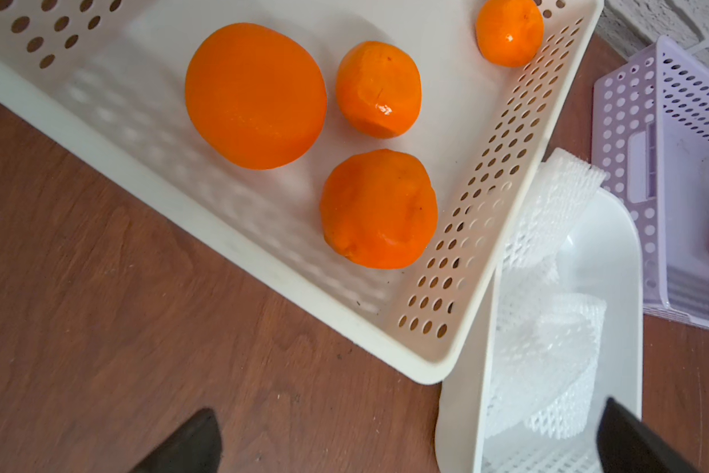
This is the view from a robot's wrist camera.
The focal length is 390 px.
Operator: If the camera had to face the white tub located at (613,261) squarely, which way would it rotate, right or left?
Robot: right
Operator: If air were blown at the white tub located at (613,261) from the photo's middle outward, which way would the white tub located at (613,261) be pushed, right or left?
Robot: right
